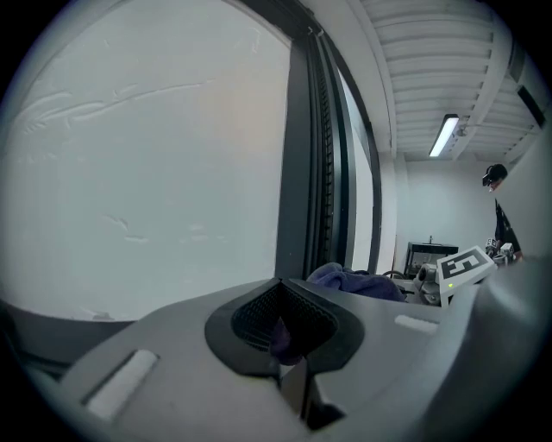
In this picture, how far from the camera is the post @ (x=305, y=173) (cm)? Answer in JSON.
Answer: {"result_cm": 17.7}
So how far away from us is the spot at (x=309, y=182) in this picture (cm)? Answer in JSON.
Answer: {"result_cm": 17.2}
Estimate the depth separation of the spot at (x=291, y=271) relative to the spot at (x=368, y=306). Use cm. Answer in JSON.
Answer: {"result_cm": 12.1}
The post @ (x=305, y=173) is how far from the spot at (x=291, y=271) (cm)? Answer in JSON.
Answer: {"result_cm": 14.2}
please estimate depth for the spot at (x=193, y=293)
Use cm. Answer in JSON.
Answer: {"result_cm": 11.6}
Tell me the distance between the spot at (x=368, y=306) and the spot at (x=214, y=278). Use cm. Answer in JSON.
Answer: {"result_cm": 15.0}
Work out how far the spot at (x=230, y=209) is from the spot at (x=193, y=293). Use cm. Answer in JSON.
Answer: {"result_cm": 10.6}
